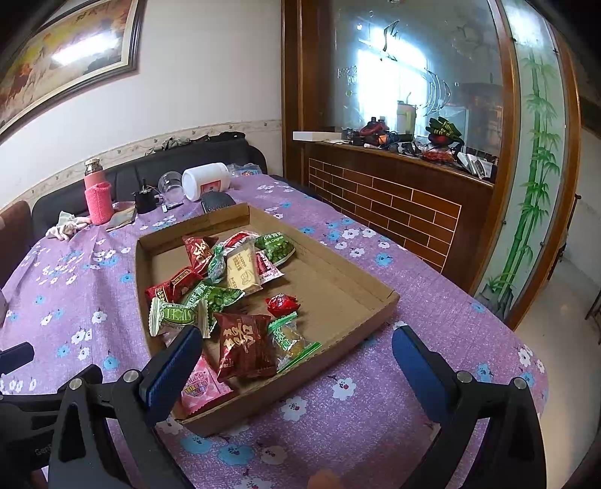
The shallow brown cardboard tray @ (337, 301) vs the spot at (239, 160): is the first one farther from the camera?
No
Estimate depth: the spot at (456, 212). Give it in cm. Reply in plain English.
The spot at (456, 212) appears at a camera distance of 67.4 cm.
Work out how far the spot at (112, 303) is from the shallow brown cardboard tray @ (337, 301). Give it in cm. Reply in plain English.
The actual distance between the spot at (112, 303) and the shallow brown cardboard tray @ (337, 301) is close to 28.5 cm.
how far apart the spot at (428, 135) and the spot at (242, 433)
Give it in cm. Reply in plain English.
distance from the spot at (428, 135) to the spot at (242, 433) is roughly 106.1 cm
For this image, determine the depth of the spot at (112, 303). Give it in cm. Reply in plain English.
The depth of the spot at (112, 303) is 22.5 cm.
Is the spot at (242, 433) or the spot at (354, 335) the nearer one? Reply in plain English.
Of the spot at (242, 433) and the spot at (354, 335), the one in front from the camera's view is the spot at (242, 433).
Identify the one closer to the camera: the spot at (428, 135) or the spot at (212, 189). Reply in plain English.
Between the spot at (428, 135) and the spot at (212, 189), the lens is nearest to the spot at (212, 189).
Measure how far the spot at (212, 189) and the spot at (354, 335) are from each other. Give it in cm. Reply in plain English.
A straight line from the spot at (212, 189) to the spot at (354, 335) would be 51.0 cm long.
